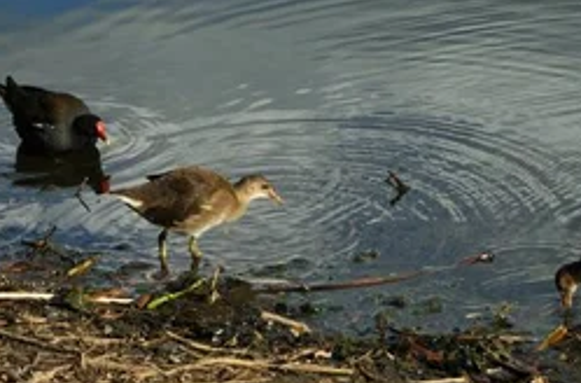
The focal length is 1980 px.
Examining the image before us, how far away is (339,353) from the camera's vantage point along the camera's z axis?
690cm

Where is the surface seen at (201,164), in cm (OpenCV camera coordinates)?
(-43, -13, 962)

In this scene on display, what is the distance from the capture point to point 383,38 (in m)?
11.0

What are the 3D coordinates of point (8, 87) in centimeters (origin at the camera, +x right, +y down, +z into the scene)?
(-147, -54, 1029)

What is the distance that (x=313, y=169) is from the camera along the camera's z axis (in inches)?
368

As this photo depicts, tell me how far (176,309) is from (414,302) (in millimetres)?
921

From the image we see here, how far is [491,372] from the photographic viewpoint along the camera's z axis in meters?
6.70

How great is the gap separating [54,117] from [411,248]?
2383mm

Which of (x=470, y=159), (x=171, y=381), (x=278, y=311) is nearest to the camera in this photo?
(x=171, y=381)

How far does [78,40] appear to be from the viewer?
1152 cm

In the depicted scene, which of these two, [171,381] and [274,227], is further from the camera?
[274,227]

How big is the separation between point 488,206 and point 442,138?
86cm

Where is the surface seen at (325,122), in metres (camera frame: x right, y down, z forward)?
(0.17, -0.34, 9.87)

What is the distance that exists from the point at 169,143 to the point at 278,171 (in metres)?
0.84

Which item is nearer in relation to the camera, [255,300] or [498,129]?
[255,300]

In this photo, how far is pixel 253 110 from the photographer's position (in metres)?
10.2

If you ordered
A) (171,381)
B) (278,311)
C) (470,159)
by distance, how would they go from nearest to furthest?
(171,381) < (278,311) < (470,159)

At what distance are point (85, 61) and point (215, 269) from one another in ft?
10.5

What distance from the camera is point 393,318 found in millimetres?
7532

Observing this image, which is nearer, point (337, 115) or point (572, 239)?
point (572, 239)

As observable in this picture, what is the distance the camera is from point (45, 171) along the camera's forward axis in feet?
32.0

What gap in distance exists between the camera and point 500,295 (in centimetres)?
779

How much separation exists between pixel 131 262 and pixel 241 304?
3.12ft
